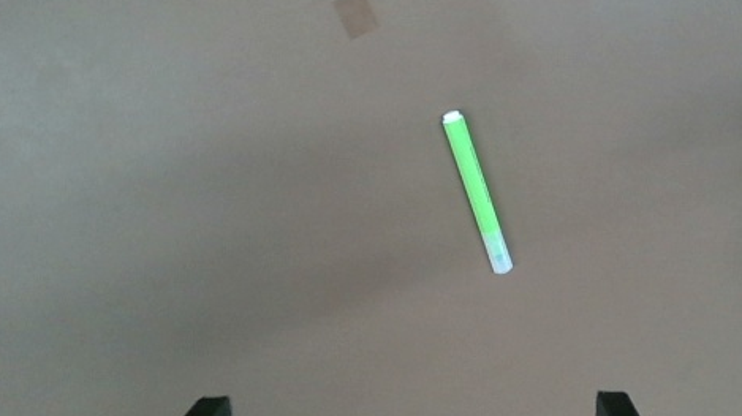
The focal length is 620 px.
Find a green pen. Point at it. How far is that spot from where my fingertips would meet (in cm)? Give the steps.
Where the fingertips would meet: pixel (417, 404), depth ≈ 16.4 cm
Green pen: pixel (456, 130), depth ≈ 45.5 cm
Ahead = object depth - fingertip depth = 45.5 - 16.4 = 29.1 cm
Right of the fingertips ≈ 1.1 cm
Down from the fingertips ≈ -9.4 cm
Total distance = sqrt(ahead^2 + right^2 + down^2) = sqrt(29.1^2 + 1.1^2 + (-9.4)^2) = 30.6 cm
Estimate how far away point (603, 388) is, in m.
0.52
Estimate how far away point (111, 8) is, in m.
0.43
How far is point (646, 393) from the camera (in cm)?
52.4
